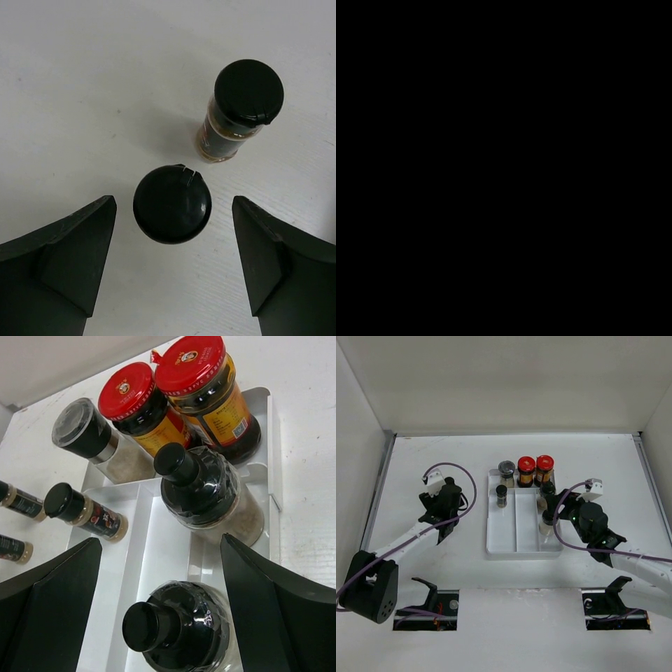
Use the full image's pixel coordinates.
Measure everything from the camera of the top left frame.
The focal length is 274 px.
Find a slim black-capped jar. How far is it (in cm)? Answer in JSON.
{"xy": [171, 196], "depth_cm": 14.0}
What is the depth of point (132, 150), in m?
0.251
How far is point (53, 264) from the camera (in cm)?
7.9
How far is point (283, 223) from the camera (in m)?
0.101
